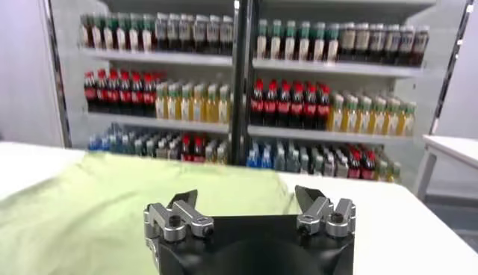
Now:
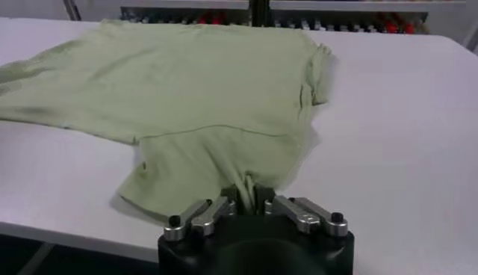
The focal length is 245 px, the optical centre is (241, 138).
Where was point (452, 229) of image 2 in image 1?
out of view
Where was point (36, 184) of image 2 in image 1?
out of view
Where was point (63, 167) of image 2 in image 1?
out of view
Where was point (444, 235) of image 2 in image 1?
out of view
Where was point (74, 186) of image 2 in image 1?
out of view
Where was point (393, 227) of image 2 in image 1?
out of view
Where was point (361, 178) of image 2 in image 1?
out of view
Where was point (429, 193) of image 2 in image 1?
out of view
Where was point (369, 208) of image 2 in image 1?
out of view
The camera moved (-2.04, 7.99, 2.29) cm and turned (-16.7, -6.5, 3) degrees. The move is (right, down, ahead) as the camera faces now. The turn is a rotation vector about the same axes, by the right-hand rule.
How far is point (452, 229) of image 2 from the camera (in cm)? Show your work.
Match in image 1: out of view, so can't triangulate
Estimated depth: about 24.4 cm
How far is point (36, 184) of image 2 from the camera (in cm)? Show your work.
Match in image 1: out of view, so can't triangulate
Estimated depth: about 29.7 cm
